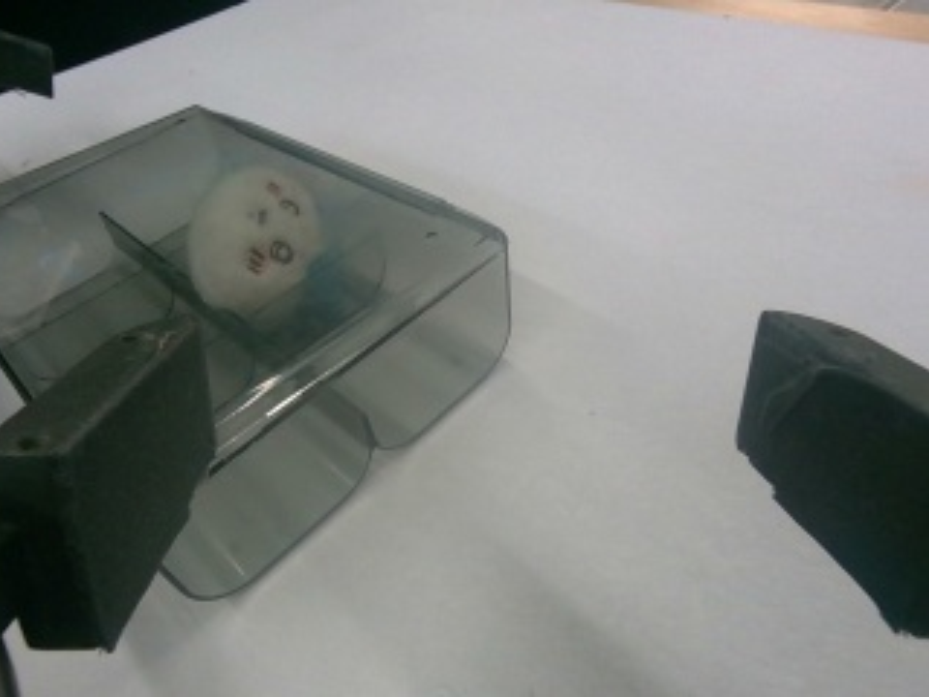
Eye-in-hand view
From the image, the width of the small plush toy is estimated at 4.2cm.
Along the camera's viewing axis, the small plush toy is 21.0cm out.
